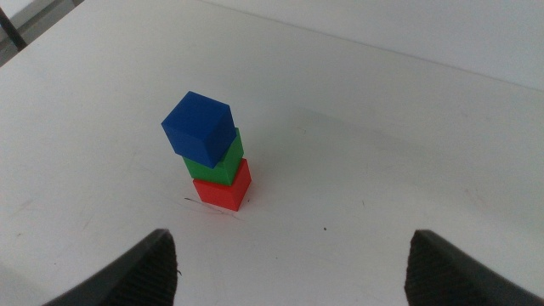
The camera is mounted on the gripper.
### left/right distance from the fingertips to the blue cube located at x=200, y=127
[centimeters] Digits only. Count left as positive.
+7.6

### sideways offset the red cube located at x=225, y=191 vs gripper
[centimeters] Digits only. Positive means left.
+6.0

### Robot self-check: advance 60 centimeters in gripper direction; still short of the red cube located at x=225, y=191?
no

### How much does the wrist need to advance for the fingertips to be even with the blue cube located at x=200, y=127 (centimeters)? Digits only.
25.8

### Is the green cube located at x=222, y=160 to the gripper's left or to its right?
left

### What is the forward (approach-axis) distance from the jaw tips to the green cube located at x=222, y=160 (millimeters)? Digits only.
278

